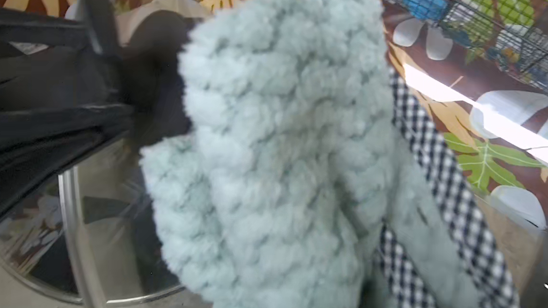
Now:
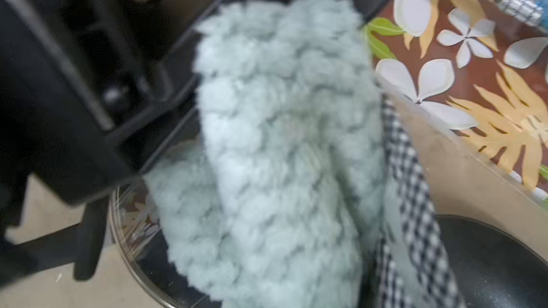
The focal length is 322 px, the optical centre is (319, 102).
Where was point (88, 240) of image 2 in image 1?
moved
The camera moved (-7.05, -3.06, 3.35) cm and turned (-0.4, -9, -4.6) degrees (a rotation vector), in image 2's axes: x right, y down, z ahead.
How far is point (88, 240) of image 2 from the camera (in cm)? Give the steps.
Same point in image 1: it moved, so can't triangulate
Estimated depth ≈ 9.7 cm
